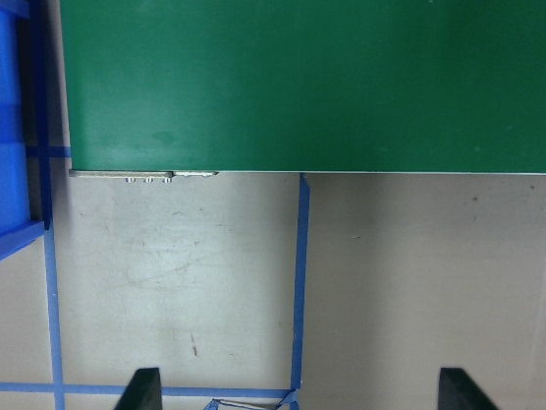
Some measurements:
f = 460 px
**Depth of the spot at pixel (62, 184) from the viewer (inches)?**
Roughly 16.5 in.

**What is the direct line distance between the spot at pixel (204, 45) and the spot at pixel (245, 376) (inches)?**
I'd say 12.3 in.

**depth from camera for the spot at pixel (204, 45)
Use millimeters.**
I'd estimate 334 mm.

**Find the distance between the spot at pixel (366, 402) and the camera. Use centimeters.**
It's 46.3 cm away.

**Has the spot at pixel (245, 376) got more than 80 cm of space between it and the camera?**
No.

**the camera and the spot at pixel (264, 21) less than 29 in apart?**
Yes.

